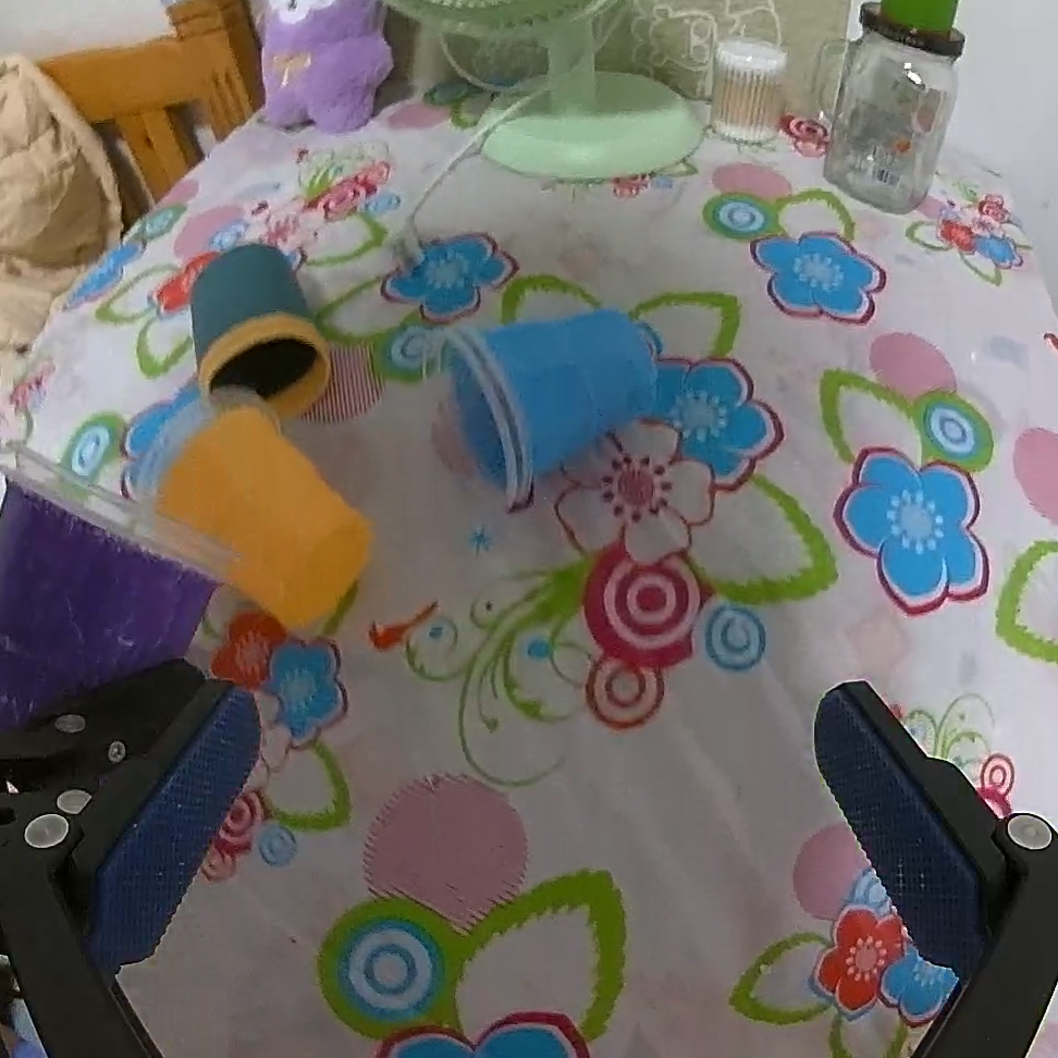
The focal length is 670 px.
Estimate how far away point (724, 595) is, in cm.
25.7
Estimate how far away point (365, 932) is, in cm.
19.5
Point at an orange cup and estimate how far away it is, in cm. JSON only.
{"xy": [268, 513], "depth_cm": 22.9}
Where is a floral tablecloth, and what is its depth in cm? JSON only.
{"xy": [758, 623], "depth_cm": 24.9}
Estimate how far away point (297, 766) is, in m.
0.230
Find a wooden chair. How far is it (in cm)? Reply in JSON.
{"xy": [161, 89], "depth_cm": 55.6}
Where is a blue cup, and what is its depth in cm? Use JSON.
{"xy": [552, 405], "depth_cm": 24.8}
